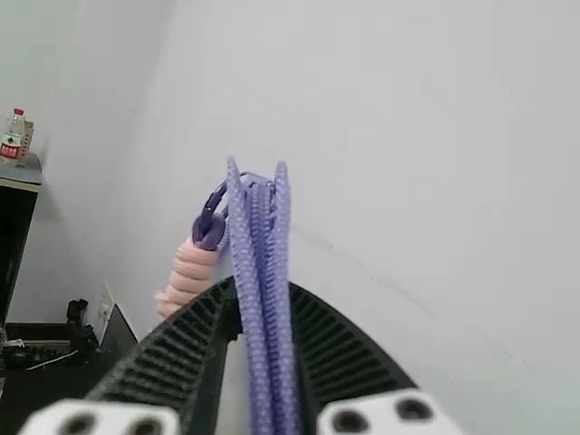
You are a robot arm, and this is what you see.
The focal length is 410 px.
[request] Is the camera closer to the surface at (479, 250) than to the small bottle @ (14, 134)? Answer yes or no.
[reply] yes
